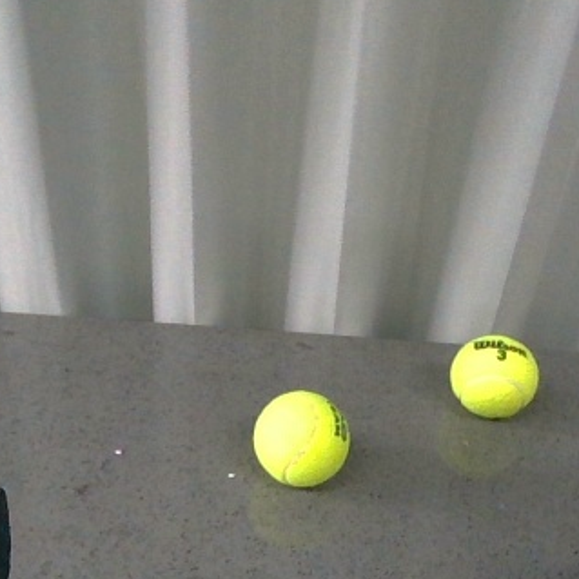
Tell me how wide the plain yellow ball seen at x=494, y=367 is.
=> 6.8 centimetres.
